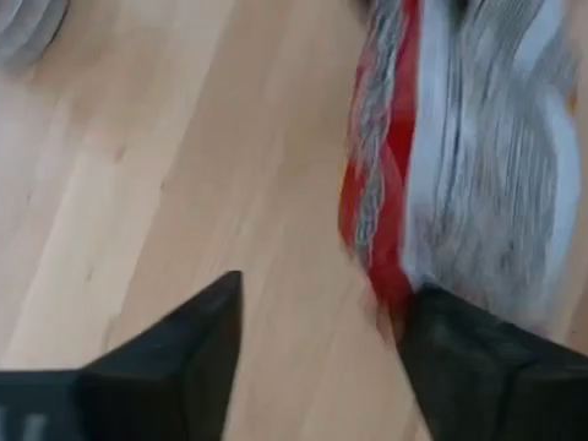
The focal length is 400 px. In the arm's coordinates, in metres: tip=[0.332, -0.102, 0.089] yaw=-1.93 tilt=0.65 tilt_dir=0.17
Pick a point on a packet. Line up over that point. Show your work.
Packet: at (462, 161)
Going straight down, the gripper lands at: (373, 298)
Gap right in the picture: about 0.040 m
Gap up in the picture: about 0.035 m
Picture right, in the arm's axes = (cos(yaw), sin(yaw)) = (cos(-1.93), sin(-1.93)) = (-0.352, -0.936)
Picture up, in the arm's axes = (-sin(yaw), cos(yaw)) = (0.936, -0.352)
Move = gap right * picture right + gap up * picture up = 0.040 * (-0.352, -0.936) + 0.035 * (0.936, -0.352) = (0.019, -0.050) m
Goal = tip + move = (0.332, -0.102) + (0.019, -0.050) = (0.351, -0.152) m
Length of the move = sqrt(0.019^2 + (-0.050)^2) = 0.053 m
Already lined up (within 0.02 m)? 0.053 >= 0.02, so no
